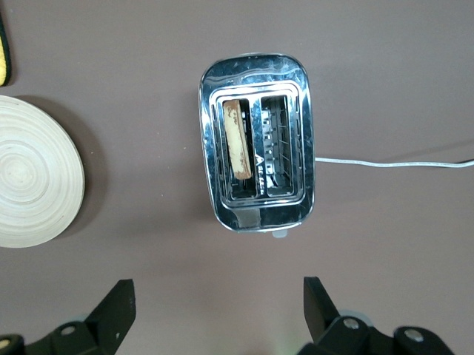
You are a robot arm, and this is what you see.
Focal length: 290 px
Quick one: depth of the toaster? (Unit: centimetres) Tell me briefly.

In camera coordinates, the toaster has a depth of 40.0 cm.

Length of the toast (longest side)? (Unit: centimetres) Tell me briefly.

The span of the toast along its longest direction is 10.2 cm.

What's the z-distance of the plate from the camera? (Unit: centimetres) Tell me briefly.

From the viewpoint of this photo, the plate is 58.3 cm away.

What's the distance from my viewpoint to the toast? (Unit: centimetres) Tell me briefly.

From where the picture was taken, the toast is about 35.0 cm away.

